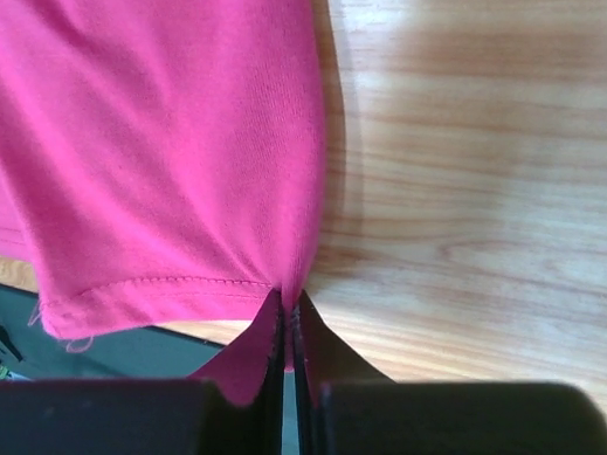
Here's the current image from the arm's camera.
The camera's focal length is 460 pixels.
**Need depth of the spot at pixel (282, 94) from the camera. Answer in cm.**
around 10.2 cm

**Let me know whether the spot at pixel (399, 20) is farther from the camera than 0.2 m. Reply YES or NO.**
NO

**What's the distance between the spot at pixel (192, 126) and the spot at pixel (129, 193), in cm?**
around 3.6 cm

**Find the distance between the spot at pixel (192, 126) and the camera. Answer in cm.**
around 11.7 cm

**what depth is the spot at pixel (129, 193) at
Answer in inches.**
around 5.4 in

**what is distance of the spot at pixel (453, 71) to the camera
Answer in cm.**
around 8.8 cm

